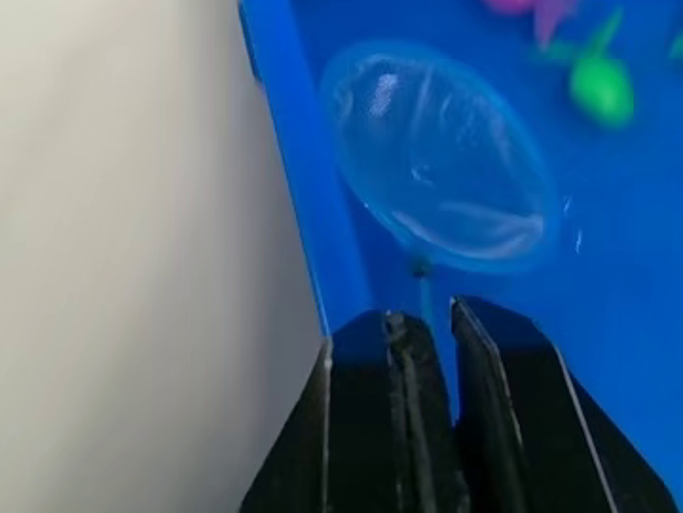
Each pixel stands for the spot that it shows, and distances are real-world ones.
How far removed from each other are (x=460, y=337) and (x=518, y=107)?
0.522 feet

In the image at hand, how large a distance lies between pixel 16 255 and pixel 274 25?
12.3 cm

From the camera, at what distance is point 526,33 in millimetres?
239

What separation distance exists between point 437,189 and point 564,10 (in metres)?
0.09

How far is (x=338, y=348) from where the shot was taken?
78 mm

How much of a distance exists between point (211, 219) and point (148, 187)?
0.02m

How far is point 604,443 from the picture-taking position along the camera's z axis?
65 millimetres

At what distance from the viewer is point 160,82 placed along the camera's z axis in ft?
0.84

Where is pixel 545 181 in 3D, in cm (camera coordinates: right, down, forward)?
(5.5, -2.0, 19.8)

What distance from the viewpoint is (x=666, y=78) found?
231mm

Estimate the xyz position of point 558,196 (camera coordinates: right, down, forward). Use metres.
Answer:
(0.064, -0.018, 0.215)

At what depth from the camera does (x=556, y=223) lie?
0.21 metres

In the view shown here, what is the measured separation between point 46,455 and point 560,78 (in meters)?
0.19

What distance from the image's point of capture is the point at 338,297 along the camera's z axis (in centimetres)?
12.1

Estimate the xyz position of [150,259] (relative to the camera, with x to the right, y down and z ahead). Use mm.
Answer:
(-57, 1, 226)

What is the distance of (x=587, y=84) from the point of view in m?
0.22

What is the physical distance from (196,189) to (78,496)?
0.314 feet

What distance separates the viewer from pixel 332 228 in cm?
12.9
